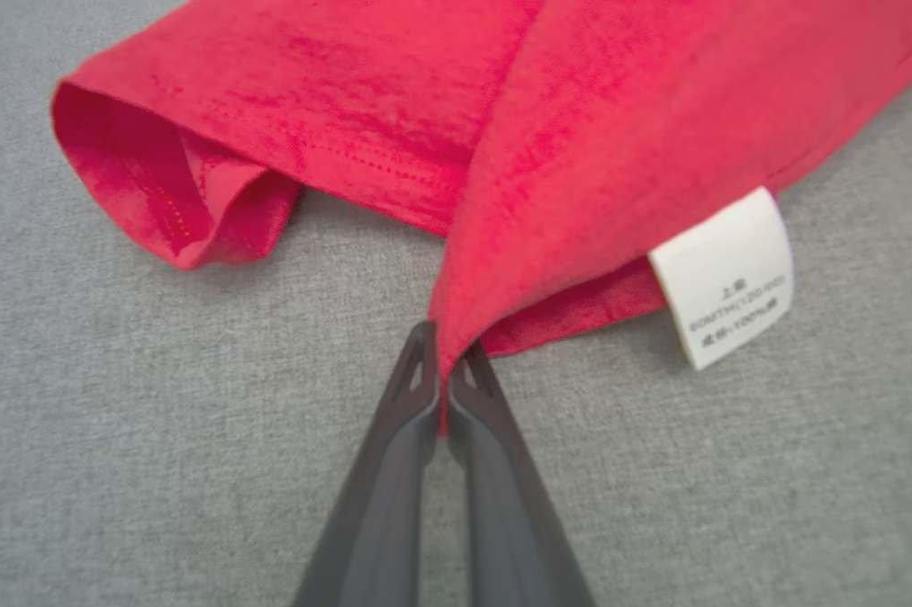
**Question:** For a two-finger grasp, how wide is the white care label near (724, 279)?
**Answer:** ~29 mm.

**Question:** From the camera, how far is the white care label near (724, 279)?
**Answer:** ~90 mm.

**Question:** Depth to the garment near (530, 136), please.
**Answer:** ~95 mm.

